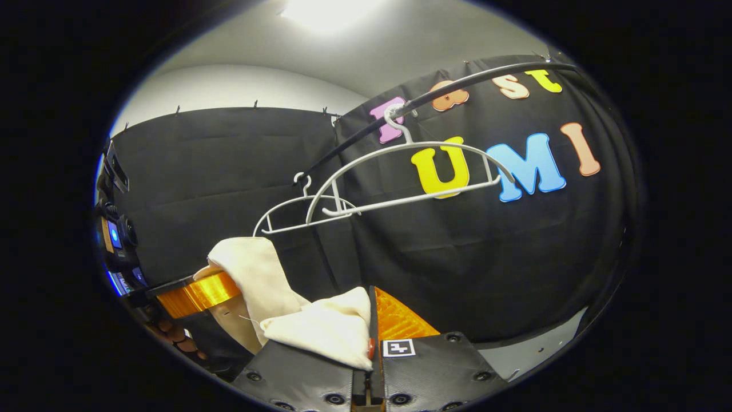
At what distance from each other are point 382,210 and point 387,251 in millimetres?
265

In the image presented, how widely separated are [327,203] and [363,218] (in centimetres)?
24.9

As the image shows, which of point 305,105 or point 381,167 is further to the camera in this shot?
point 305,105

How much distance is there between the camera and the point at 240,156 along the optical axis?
776mm

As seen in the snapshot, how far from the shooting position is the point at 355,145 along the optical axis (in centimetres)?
119.9

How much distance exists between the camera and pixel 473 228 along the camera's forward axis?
2.410ft

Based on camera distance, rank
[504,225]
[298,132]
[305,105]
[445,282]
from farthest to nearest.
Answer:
1. [305,105]
2. [298,132]
3. [445,282]
4. [504,225]

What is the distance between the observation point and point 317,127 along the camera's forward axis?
3.927 feet

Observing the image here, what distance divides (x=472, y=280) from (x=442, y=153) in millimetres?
732

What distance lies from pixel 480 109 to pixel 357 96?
2.592 metres

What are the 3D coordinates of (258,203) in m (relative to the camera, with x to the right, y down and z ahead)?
(-0.557, -0.036, 0.809)

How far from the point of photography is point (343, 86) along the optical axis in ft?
7.441

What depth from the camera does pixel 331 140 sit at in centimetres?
125.3

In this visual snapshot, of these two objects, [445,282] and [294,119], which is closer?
[445,282]

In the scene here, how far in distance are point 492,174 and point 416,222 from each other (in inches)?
18.67

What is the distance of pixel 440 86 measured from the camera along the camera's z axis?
782 millimetres

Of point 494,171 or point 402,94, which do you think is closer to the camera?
point 494,171

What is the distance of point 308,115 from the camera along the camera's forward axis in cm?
117.1

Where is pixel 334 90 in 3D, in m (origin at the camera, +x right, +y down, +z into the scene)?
(-0.514, -2.127, 2.246)

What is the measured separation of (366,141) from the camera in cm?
114.4

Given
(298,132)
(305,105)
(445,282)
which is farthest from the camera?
(305,105)

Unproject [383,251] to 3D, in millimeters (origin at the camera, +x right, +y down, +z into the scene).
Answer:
(91, 269, 1022)

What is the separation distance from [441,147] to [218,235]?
1209 mm
